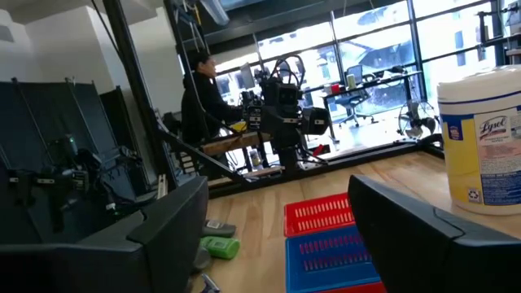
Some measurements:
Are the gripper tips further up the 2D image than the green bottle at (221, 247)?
yes
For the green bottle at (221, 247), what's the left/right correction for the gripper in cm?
7.8 to the left
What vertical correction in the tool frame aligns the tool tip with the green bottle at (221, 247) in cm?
27.8 down
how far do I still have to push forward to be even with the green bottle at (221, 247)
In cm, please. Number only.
28.2
